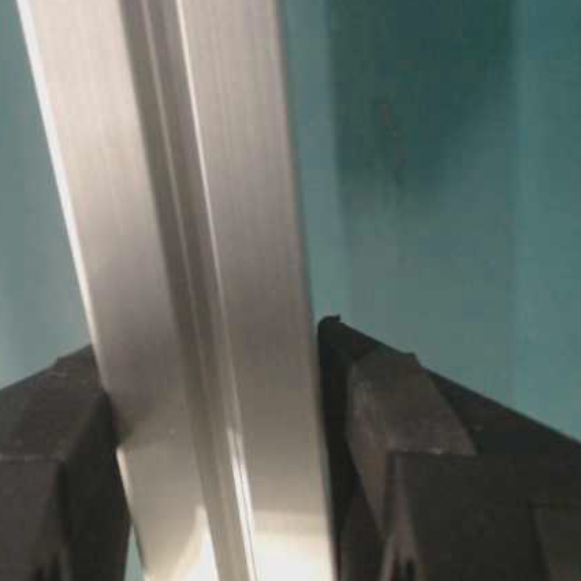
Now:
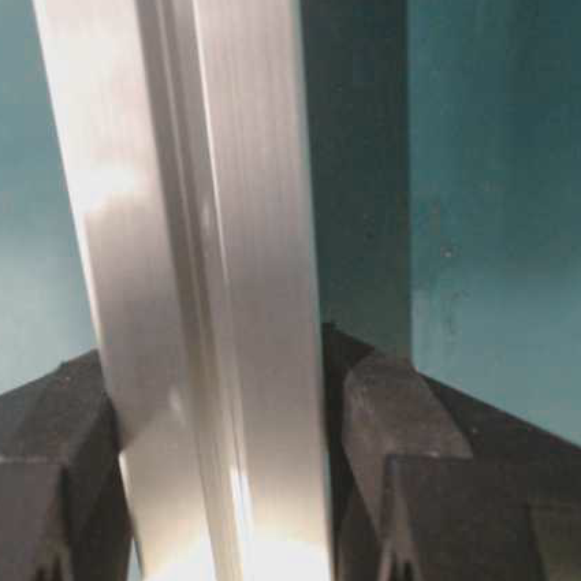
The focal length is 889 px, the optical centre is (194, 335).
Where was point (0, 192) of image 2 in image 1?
hidden
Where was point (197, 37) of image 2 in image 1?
out of view
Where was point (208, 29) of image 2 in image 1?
out of view
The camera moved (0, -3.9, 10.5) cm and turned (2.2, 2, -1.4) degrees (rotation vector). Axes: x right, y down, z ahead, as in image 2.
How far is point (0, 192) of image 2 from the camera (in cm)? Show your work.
Same point in image 1: hidden, so can't triangulate
Estimated depth ≈ 16.7 cm
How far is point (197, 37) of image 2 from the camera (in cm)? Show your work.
Same point in image 1: out of view, so can't triangulate
Estimated depth ≈ 10.9 cm
